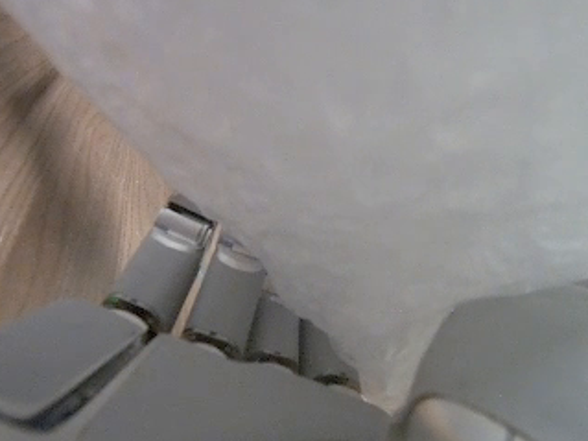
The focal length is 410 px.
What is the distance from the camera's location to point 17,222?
23.1 cm

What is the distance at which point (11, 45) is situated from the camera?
0.361m

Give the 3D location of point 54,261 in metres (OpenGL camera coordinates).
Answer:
(-0.140, -0.023, -0.242)

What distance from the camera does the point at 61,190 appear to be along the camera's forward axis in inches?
11.73

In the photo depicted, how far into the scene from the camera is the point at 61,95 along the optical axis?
15.84 inches

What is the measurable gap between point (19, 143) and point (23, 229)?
0.255 feet

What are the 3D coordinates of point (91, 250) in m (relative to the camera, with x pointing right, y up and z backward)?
(-0.140, -0.020, -0.288)

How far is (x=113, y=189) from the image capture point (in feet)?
1.264

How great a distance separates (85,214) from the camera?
310mm

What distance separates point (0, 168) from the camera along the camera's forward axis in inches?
9.75

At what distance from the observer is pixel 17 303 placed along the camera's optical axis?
194 mm

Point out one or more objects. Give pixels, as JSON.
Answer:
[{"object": "roll", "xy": [446, 109]}]
